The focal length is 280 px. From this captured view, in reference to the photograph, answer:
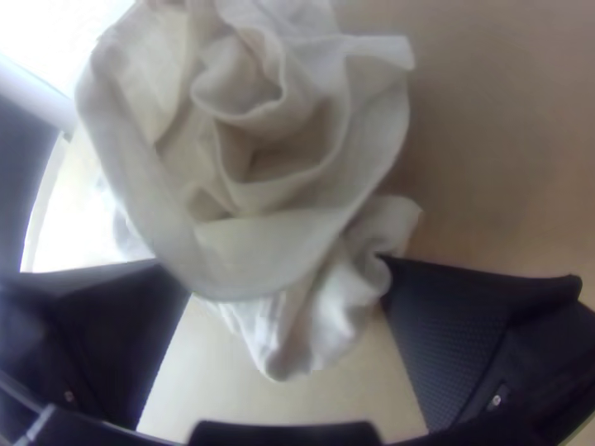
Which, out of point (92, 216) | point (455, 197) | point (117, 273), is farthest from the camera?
point (92, 216)

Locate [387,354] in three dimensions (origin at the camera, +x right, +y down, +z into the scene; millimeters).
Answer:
(45, 66, 126)

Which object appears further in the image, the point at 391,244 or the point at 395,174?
the point at 395,174

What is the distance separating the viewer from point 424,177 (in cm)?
14.0

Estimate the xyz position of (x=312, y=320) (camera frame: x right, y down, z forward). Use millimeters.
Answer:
(6, 37, 102)

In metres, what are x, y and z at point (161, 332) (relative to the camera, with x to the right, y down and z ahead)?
(-0.043, 0.036, 0.079)

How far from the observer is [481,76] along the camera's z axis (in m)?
0.132

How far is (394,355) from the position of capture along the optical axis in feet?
0.407

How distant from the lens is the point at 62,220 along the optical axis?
403 millimetres

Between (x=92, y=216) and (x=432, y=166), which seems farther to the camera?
(x=92, y=216)

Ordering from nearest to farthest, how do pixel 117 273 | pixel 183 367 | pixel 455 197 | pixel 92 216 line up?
pixel 117 273 < pixel 455 197 < pixel 183 367 < pixel 92 216

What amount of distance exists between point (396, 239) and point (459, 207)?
0.162 feet

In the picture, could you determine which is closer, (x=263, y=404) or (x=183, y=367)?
(x=263, y=404)

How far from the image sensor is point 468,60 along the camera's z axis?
13.8 centimetres

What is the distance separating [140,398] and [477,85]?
219 millimetres

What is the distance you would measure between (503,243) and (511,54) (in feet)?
0.418

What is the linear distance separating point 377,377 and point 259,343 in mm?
66

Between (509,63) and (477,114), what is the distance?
53mm

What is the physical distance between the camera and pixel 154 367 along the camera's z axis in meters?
0.074

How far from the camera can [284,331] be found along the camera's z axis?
0.101 metres

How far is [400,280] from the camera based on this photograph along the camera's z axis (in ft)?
0.285

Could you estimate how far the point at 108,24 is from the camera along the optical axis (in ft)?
1.296
